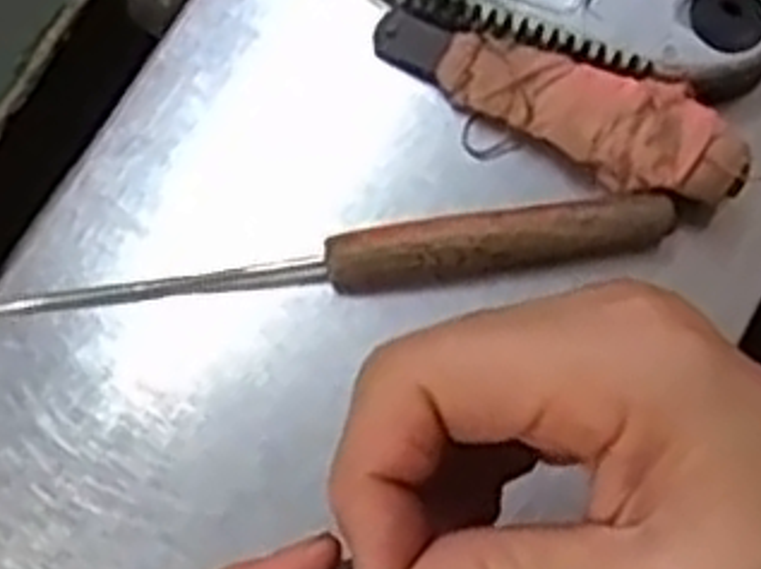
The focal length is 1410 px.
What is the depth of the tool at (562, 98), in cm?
41.4
